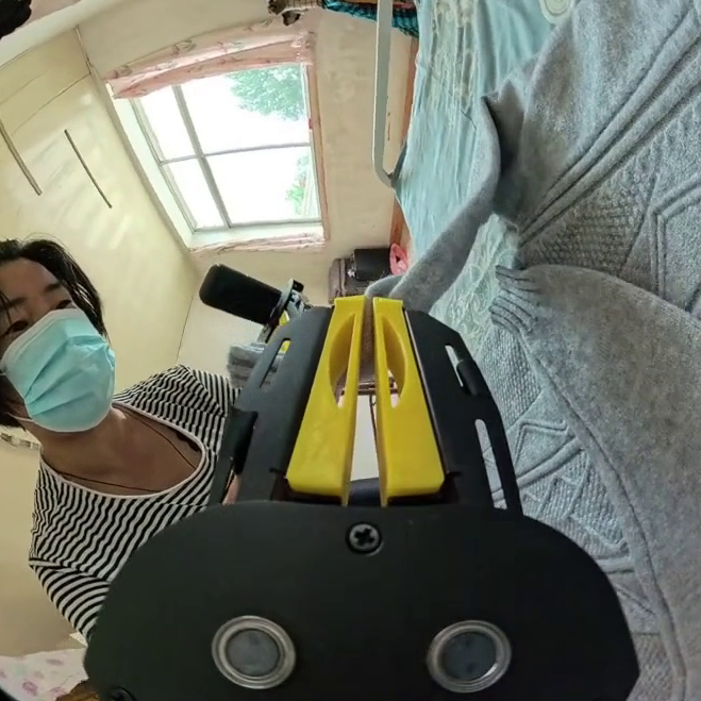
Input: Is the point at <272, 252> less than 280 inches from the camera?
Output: yes
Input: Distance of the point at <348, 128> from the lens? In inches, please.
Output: 129 inches
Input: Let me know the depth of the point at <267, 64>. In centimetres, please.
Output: 230 centimetres
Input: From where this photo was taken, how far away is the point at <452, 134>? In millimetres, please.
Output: 525 millimetres
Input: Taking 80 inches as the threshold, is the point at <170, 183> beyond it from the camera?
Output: yes
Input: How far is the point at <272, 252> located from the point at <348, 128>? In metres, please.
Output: 2.85 metres
